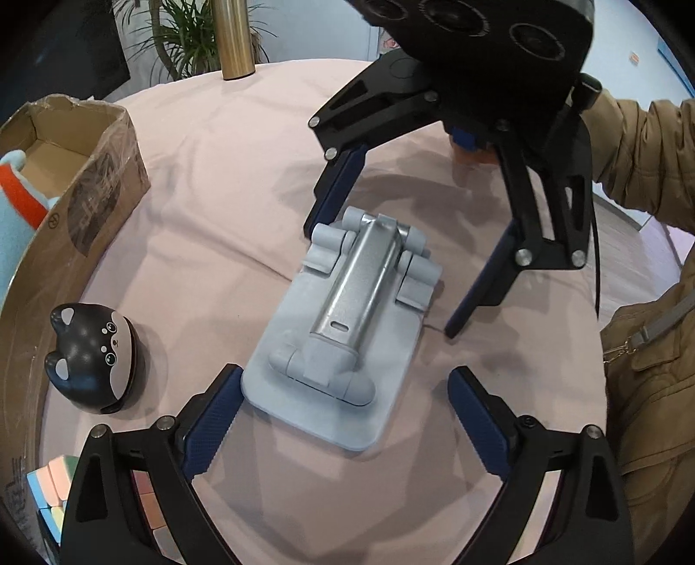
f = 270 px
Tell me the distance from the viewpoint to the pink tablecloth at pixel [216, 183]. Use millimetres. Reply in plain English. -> The distance between the lens and the pink tablecloth at pixel [216, 183] is 203 millimeters.
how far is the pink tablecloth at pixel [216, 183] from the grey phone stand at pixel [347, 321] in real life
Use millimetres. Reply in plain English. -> The segment joining the grey phone stand at pixel [347, 321] and the pink tablecloth at pixel [216, 183] has a length of 175 millimeters.
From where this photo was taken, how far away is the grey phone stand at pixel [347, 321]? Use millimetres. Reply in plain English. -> In this image, the depth of the grey phone stand at pixel [347, 321] is roughly 127 millimeters.
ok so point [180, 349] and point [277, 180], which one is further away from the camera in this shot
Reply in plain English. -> Measured from the camera, the farther of point [180, 349] and point [277, 180] is point [277, 180].
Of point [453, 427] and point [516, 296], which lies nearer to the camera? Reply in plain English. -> Comparing how far point [453, 427] and point [516, 296] are from the camera, the nearer is point [453, 427].
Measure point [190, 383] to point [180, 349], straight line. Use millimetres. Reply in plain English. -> The real-world distance between point [190, 383] and point [180, 349] is approximately 23 millimeters.
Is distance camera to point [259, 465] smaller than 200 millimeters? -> Yes
